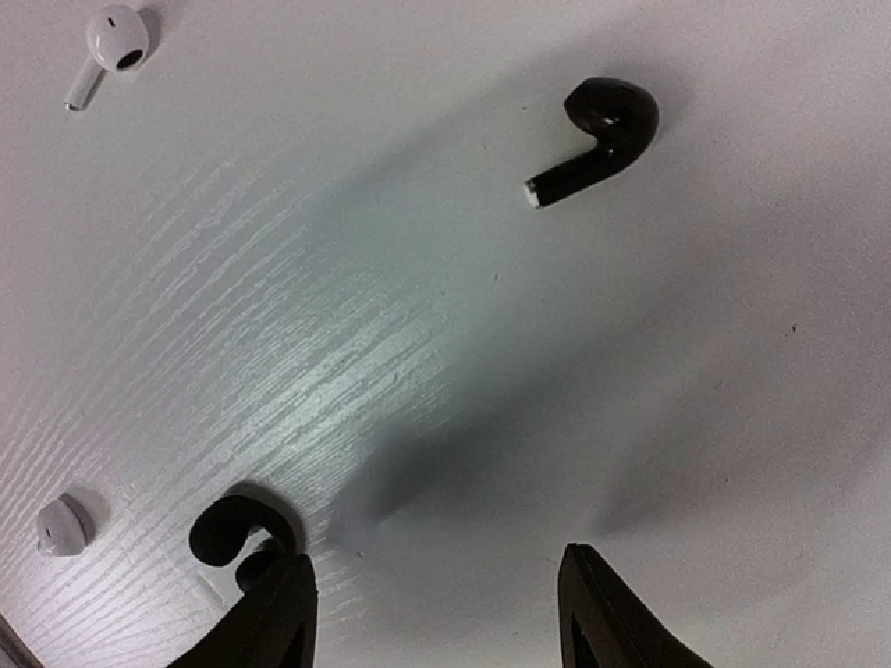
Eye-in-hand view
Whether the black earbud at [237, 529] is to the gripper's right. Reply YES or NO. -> NO
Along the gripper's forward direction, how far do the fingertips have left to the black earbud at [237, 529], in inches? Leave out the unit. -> 0.4
